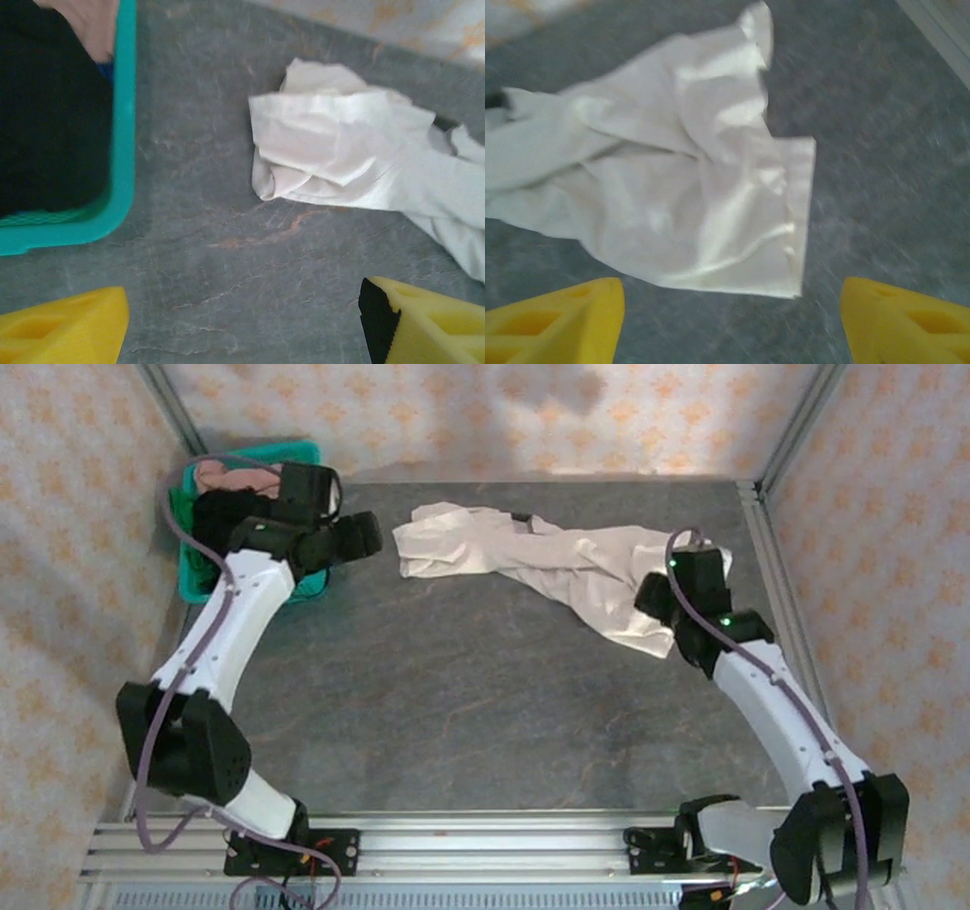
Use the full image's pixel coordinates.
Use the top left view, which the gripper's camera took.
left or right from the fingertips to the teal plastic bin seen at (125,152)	left
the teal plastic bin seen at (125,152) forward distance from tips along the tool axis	12.1cm
